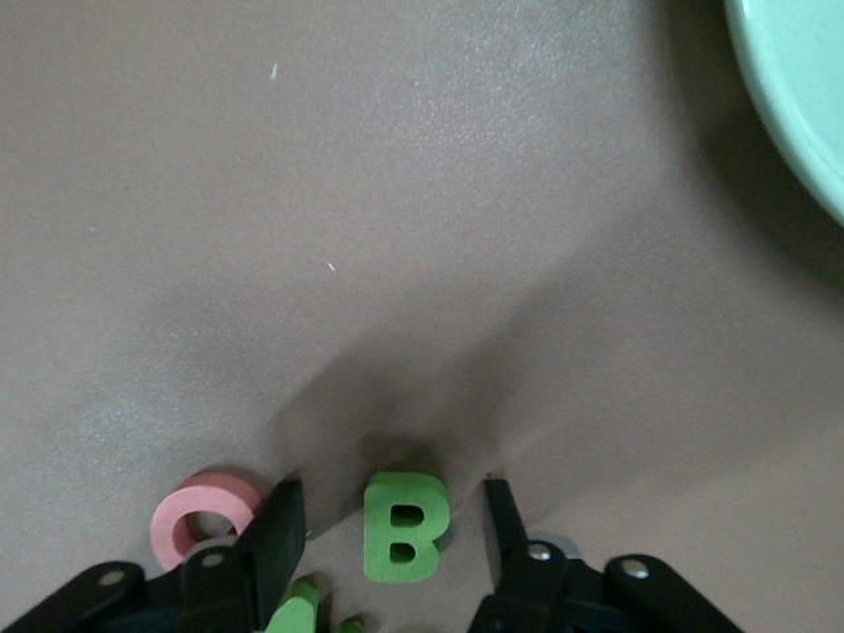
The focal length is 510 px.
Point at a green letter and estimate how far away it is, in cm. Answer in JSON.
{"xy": [405, 504], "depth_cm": 14.5}
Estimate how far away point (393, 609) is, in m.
0.159
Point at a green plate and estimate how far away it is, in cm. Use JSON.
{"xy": [786, 40], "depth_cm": 12.4}
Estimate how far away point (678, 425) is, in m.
0.149
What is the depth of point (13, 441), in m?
0.149
